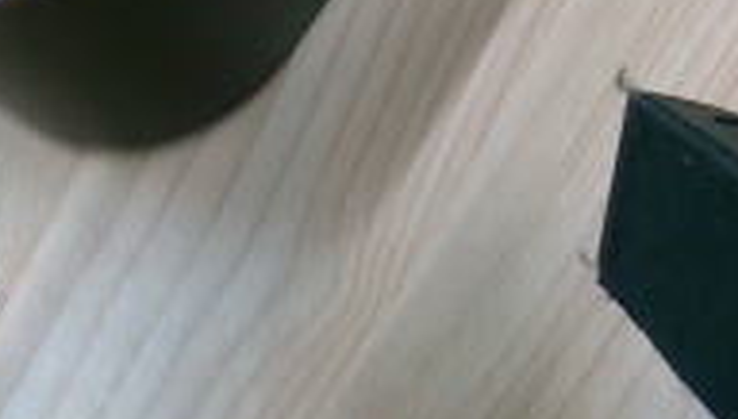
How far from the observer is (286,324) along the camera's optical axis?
0.157 m

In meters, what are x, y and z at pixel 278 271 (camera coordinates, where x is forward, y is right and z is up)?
(0.160, -0.018, -0.012)

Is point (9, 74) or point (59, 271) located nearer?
point (9, 74)

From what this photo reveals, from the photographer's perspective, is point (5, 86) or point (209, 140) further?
point (209, 140)

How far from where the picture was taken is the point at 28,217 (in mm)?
171

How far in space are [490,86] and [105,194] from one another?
0.265ft

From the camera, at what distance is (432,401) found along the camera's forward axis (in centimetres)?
15.0

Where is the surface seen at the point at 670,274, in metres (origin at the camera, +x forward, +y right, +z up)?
(0.095, 0.031, -0.007)

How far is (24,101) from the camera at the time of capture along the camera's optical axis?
0.493 feet

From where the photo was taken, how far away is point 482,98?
0.539 feet

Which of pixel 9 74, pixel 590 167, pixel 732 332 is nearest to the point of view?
pixel 732 332

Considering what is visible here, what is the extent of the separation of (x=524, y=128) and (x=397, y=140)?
2.4cm

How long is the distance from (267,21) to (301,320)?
0.056 m

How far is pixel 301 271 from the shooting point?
159mm

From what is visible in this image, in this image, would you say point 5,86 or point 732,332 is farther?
point 5,86

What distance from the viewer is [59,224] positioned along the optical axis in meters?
0.169

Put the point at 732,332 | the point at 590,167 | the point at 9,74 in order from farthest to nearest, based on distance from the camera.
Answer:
the point at 590,167 → the point at 9,74 → the point at 732,332

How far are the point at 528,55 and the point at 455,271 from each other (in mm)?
44

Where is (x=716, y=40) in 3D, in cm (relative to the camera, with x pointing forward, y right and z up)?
(16.2, 6.2, 3.1)

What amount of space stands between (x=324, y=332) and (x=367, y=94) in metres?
0.048

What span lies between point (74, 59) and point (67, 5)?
15mm

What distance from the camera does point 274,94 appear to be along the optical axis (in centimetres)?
17.0

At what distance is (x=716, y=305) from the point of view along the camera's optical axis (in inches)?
3.49
